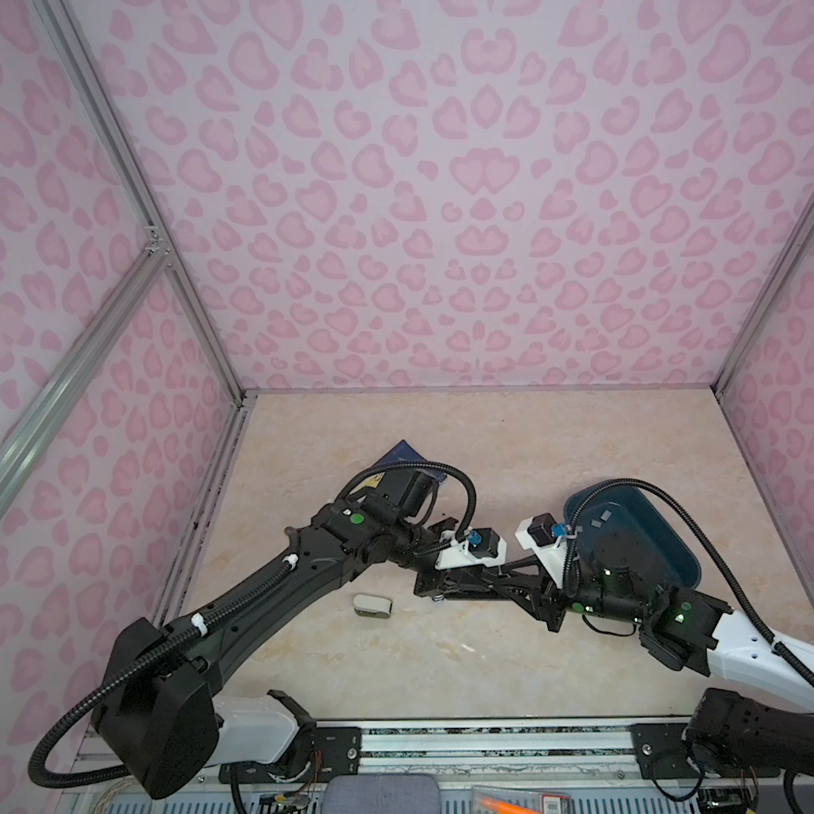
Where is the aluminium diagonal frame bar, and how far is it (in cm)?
(138, 277), 86.8 cm
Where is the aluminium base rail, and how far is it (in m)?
(593, 762), 0.747 m
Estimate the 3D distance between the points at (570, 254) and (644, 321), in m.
0.253
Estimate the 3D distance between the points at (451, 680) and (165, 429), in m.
0.718
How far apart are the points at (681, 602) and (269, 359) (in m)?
0.999
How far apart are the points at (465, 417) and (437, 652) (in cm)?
53.0
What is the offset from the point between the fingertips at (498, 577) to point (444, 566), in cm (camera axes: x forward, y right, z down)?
-6.9, -7.6, -3.5
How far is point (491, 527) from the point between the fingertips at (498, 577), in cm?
14.1
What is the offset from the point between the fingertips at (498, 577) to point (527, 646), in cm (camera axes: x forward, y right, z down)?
11.8, 5.9, 14.9
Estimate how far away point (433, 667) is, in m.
0.833
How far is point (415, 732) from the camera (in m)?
0.778
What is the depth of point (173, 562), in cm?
100.8
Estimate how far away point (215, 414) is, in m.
1.199
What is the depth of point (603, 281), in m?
1.053
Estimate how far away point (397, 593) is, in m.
0.912
